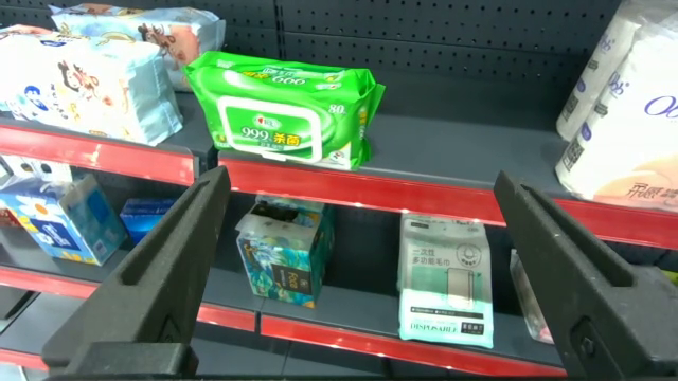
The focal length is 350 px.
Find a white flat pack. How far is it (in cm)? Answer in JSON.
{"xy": [445, 278], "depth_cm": 69.0}
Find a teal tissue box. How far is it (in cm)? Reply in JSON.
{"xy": [281, 254], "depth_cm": 67.5}
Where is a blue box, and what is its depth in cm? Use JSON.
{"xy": [64, 217], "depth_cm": 64.6}
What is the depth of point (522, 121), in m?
0.493
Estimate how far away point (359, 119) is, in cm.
36.0
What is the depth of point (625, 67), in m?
0.312
